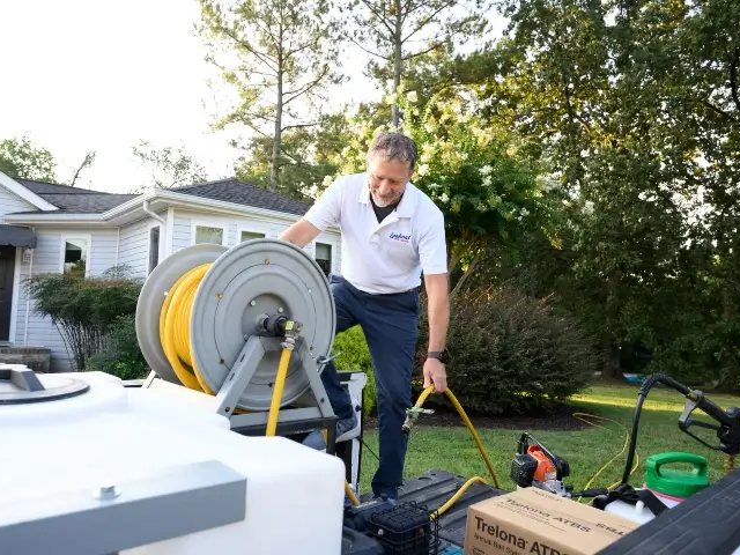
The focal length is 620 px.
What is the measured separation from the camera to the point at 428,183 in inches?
441

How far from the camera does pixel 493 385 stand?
8.08 metres

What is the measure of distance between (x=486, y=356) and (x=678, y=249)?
1236 centimetres

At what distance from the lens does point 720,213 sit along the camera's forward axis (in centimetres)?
1765

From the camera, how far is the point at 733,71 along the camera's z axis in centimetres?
1692

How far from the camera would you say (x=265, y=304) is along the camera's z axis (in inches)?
78.9

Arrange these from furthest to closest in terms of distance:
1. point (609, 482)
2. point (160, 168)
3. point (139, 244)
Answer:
point (160, 168) → point (139, 244) → point (609, 482)

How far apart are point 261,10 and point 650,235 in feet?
46.3

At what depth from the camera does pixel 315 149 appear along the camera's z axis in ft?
76.9

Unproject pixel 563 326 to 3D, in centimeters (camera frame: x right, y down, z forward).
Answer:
(285, 72, 925)

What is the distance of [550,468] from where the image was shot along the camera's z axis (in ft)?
7.80

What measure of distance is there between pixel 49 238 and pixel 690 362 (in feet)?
58.1

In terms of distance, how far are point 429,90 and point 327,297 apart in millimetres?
17780

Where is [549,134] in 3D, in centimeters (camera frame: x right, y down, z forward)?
(603, -480, 2109)

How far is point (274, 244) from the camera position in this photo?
6.59ft

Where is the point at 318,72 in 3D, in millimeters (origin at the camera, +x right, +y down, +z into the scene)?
(-1788, -7123, 21585)

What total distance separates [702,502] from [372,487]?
5.66ft

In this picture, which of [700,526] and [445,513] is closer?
[700,526]

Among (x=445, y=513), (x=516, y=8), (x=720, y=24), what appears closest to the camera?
(x=445, y=513)

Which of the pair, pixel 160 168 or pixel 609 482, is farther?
pixel 160 168

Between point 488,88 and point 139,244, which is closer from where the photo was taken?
point 139,244

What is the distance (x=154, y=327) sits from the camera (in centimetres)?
233

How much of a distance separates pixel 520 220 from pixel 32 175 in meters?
38.7
